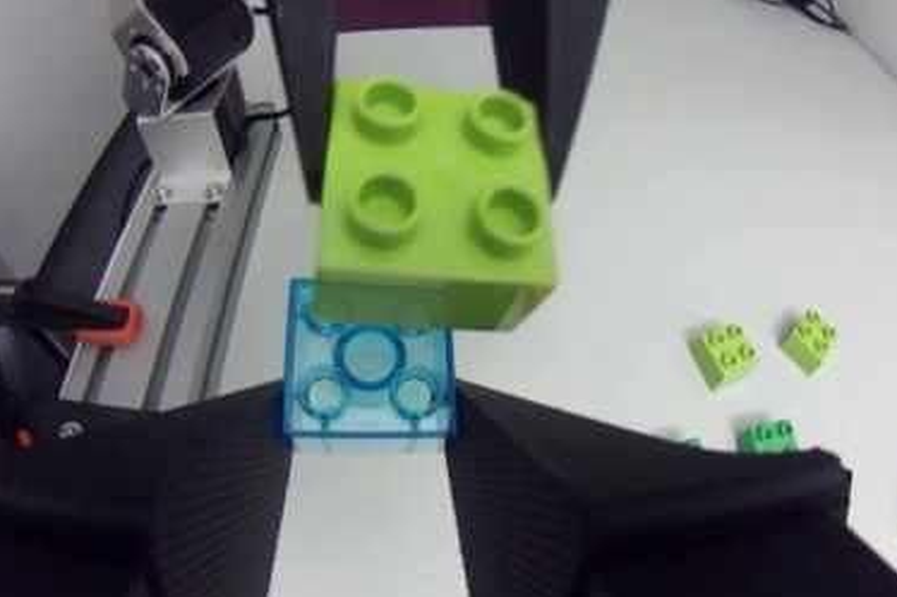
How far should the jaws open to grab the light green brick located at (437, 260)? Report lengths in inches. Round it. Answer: 1 in
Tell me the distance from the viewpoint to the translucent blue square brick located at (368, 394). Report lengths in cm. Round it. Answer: 10 cm
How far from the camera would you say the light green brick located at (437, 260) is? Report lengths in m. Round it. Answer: 0.07 m
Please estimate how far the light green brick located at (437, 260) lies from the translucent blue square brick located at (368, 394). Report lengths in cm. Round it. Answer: 4 cm
